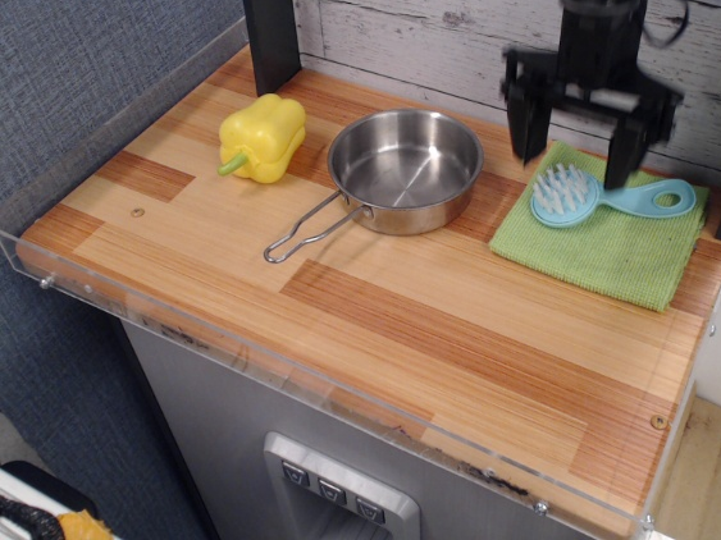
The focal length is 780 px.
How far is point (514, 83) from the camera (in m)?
0.438
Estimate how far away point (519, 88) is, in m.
0.436
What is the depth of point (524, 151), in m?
0.461
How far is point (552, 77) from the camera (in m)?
0.449
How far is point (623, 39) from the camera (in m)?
0.403
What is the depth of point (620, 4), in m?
0.375
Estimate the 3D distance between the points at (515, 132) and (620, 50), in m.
0.078
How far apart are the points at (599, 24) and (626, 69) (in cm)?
4.0
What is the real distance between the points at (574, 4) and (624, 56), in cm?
5.3
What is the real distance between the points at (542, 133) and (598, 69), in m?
0.073
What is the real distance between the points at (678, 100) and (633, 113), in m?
0.024
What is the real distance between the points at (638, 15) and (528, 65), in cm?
6.6
